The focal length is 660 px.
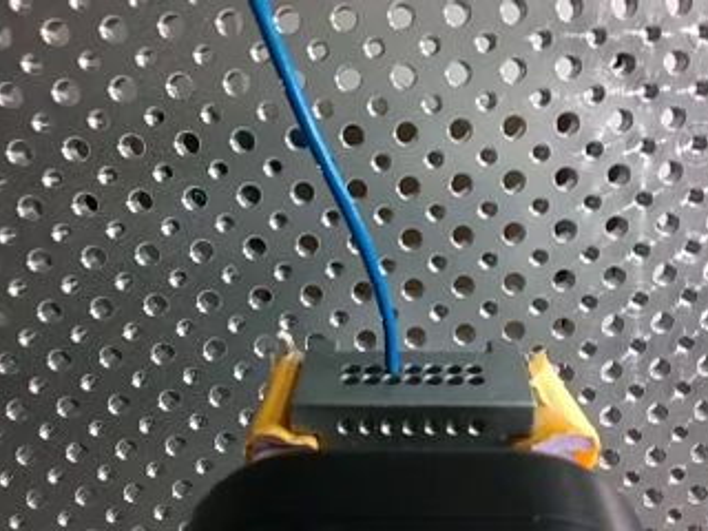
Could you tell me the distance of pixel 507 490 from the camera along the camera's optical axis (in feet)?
0.25

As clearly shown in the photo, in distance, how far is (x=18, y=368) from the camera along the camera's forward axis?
27.2cm

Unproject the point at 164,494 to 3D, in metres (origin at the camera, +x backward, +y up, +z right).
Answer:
(-0.284, -0.096, -0.079)

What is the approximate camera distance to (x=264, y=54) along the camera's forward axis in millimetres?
243

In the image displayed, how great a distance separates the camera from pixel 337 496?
77 mm

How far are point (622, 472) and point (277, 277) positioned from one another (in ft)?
0.56

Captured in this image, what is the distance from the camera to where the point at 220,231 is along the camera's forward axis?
25.7cm

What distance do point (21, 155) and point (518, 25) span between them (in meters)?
0.19

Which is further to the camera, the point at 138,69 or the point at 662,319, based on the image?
the point at 662,319

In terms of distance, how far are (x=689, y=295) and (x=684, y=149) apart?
0.06 m

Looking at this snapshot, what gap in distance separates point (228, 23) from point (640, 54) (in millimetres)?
148

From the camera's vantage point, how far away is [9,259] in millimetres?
261

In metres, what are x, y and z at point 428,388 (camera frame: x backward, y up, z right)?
(-0.111, -0.021, 0.012)

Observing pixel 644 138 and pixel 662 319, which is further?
pixel 662 319

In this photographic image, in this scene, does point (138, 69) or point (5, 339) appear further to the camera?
point (5, 339)

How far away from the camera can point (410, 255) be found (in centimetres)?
25.9

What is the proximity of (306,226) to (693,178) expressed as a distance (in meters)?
0.15

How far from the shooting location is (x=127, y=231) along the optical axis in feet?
0.85

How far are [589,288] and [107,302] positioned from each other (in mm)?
190

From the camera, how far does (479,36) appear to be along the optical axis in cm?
24.0

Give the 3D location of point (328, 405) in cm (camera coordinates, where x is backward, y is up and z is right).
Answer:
(-10.9, -2.3, -0.4)
